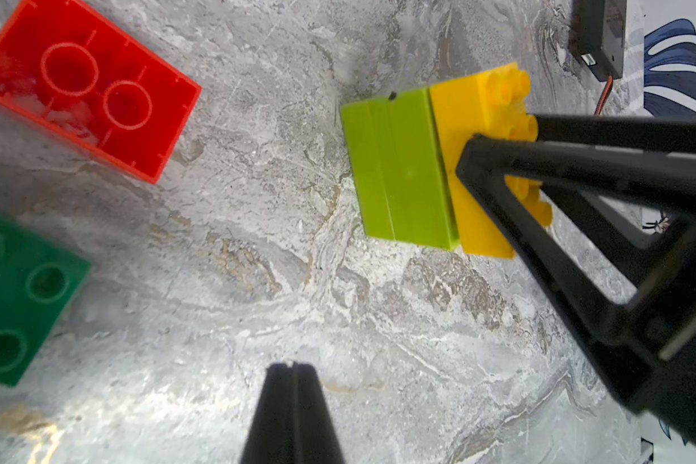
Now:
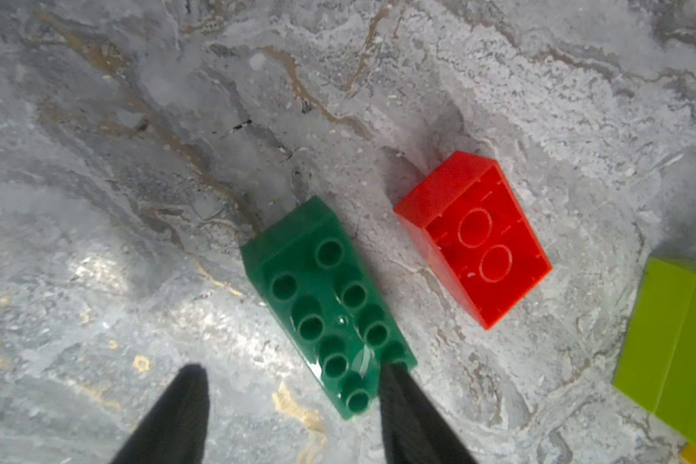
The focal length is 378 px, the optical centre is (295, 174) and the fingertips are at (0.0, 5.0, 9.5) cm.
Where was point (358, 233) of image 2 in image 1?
out of view
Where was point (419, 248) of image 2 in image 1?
[54, 139]
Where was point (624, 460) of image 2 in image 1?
[414, 260]
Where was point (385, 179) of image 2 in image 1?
out of view
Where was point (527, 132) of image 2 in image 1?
out of view
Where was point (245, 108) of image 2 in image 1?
out of view
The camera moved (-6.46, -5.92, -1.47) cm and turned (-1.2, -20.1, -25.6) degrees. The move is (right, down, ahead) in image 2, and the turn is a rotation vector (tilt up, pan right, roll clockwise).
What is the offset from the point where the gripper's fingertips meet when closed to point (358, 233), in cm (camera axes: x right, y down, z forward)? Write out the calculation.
In image 1: out of view, so can't triangulate
Depth by eye: about 13.9 cm
Right of the camera: about 2.3 cm
Down from the camera: about 2.0 cm
From the fingertips = (right, down, depth) - fingertips = (2.3, 2.0, 13.9) - (0.0, 5.0, 9.5) = (2.3, -3.0, 4.4) cm
Is that point where the fingertips would close? no
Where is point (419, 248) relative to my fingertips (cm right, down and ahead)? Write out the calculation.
In image 1: (54, 139)
Lens distortion: small
Corrected for the turn = (54, 139) rotated by (1.2, 20.1, 25.6) degrees = (241, 75)
Parallax in x = 241 - 419 = -178 px
Pixels from centre = 241 - 295 = -54 px
Depth = (focal length * move right - pixels from centre * move ahead) / parallax = (378 * (-6.46) - (-54) * (-1.47)) / (-178) = (-2441.88 - 79.38) / (-178) = -2521.26 / (-178) = 14.2 cm
Right of the camera: about 4.7 cm
Down from the camera: about 2.6 cm
From the fingertips = (right, down, depth) - fingertips = (4.7, 2.6, 14.2) - (0.0, 5.0, 9.5) = (4.7, -2.4, 4.7) cm
Is that point where the fingertips would close? no
